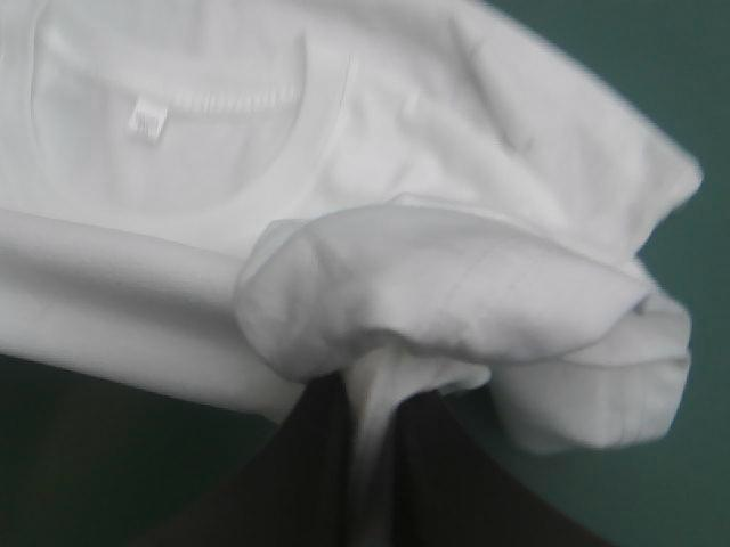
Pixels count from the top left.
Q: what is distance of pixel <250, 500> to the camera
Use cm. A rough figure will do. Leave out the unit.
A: 7
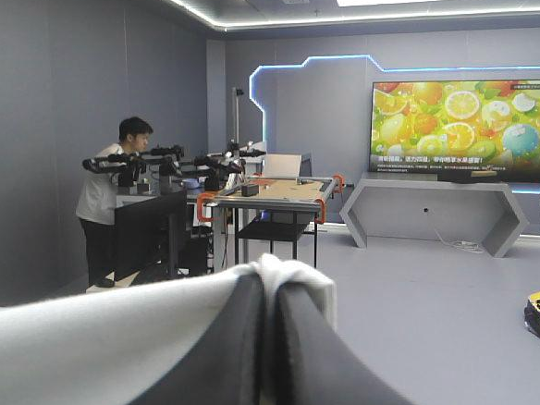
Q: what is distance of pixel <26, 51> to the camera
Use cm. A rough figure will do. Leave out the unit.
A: 283
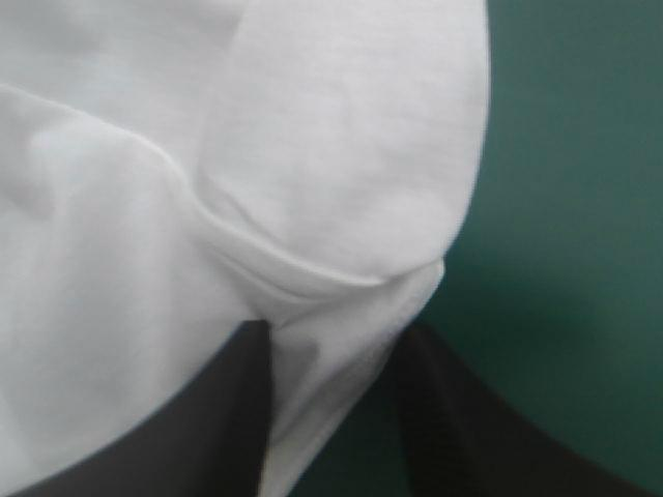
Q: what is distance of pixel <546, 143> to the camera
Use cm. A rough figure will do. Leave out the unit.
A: 11
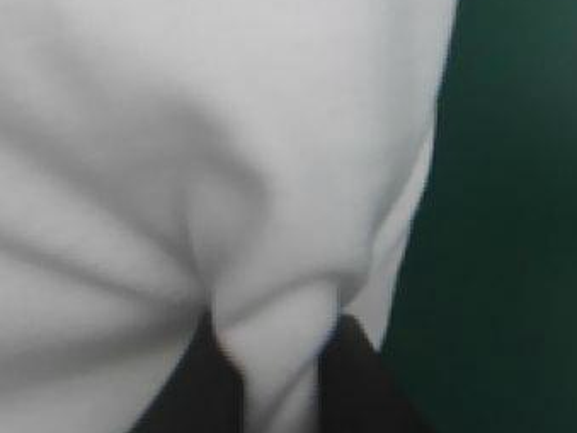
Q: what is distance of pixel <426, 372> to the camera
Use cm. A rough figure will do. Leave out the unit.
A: 16
